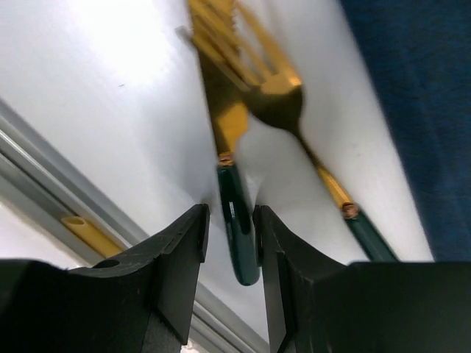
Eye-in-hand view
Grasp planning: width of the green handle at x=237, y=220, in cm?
1.3 centimetres
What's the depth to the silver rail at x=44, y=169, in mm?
145 millimetres
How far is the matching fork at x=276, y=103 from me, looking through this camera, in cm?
11.5 centimetres
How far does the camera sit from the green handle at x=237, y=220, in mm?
144 millimetres
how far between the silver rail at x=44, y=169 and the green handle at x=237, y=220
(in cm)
10.1 centimetres
